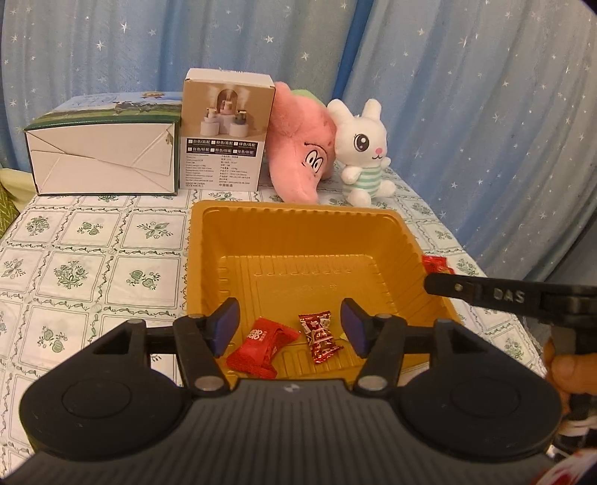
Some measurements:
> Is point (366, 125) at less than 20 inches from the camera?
Yes.
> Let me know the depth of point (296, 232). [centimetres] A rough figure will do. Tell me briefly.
The z-distance from the camera to point (296, 232) is 34 centimetres.
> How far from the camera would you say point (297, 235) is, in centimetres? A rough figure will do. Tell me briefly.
The z-distance from the camera to point (297, 235) is 34 centimetres.
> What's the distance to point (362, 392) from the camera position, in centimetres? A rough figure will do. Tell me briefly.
The estimated depth of point (362, 392) from the camera is 6 centimetres.
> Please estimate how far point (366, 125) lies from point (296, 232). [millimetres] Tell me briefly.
Straight-line distance, point (366, 125) to point (296, 232): 233 millimetres.
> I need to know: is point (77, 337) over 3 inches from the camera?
Yes.
